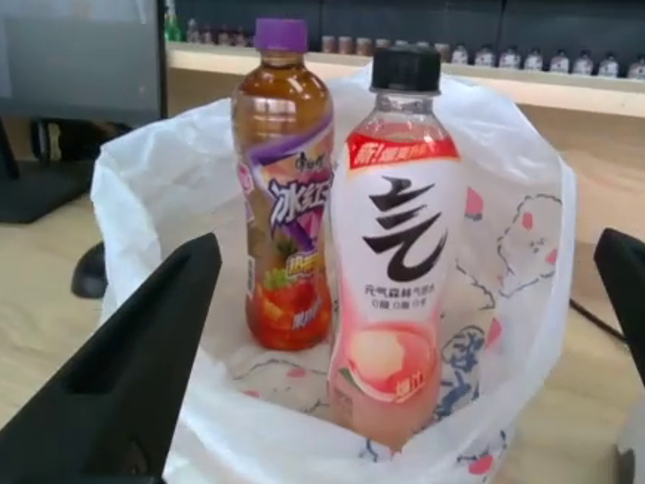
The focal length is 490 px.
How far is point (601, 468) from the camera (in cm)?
28.9
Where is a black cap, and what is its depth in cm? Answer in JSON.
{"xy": [405, 69], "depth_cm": 21.0}
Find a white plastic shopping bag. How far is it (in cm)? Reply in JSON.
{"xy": [261, 453], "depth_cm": 24.1}
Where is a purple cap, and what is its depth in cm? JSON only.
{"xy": [280, 31], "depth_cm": 28.5}
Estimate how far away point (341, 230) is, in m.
0.229
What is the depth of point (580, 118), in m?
0.520
